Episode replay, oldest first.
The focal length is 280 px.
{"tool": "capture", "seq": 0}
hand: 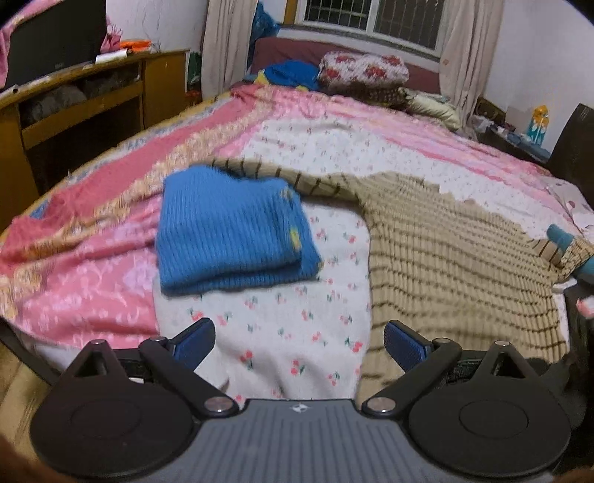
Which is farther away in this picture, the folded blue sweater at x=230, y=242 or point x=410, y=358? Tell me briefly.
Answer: The folded blue sweater at x=230, y=242 sits farther back.
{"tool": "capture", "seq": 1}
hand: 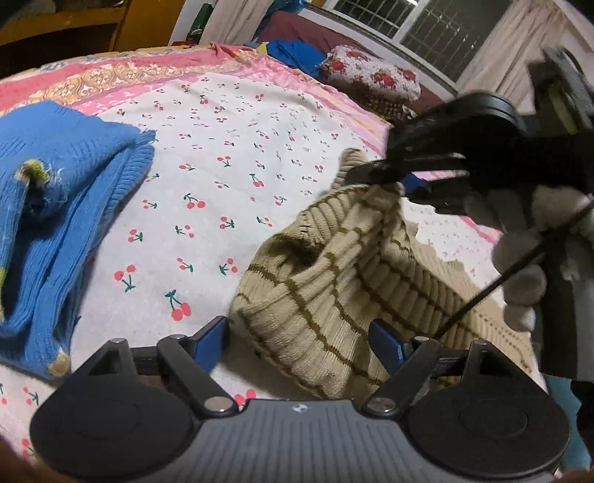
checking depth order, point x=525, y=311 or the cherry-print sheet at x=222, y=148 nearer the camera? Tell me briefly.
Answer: Point x=525, y=311 is closer to the camera.
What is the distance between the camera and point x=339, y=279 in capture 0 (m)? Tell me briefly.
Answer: 0.315 m.
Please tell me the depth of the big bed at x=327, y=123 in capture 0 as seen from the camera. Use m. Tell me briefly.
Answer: Close to 0.650 m.
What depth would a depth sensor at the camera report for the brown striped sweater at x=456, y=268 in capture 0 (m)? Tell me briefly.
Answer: About 0.343 m from the camera.
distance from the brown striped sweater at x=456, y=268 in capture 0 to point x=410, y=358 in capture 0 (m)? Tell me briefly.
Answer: I get 0.289 m.
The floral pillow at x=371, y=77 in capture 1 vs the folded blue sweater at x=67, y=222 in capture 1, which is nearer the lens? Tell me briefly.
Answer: Closer: the folded blue sweater
